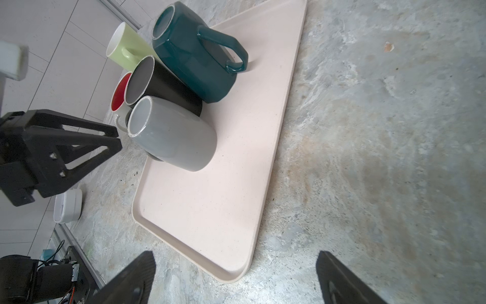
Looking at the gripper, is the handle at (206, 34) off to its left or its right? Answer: Left
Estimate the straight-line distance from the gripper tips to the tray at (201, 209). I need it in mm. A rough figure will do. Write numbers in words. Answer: One hundred sixty-nine millimetres
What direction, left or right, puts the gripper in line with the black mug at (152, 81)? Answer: Left
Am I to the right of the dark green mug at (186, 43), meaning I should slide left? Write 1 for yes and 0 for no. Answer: 1
